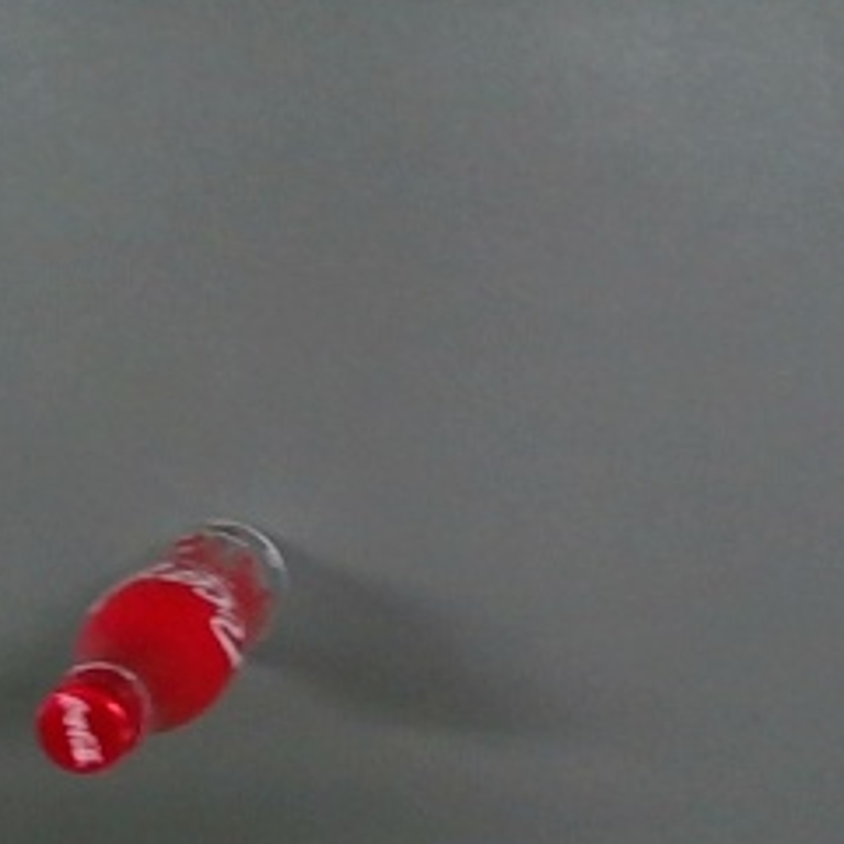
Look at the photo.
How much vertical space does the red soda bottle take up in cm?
approximately 18 cm
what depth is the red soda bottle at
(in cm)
approximately 44 cm
